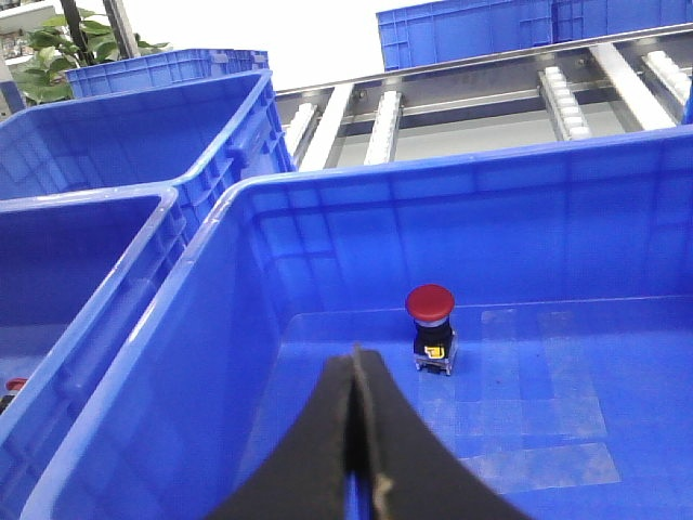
I'd like the distance from the camera to the red button at pixel (429,302).
The scene depth at the red button at pixel (429,302) is 0.431 meters.
is the red button at pixel (429,302) on the gripper's right side
Answer yes or no.
Yes
How far in front of the tool tip does the blue crate at pixel (559,244) sit along the gripper's pointing direction, ignoring sideways offset?
In the pointing direction, the distance still to close between the jaws and the blue crate at pixel (559,244) is 0.335 meters.
Q: lateral offset of the blue crate at pixel (559,244) from the end effector's fingertips.
I need to move sideways to line up with the blue crate at pixel (559,244), and the move is 0.180 meters right.
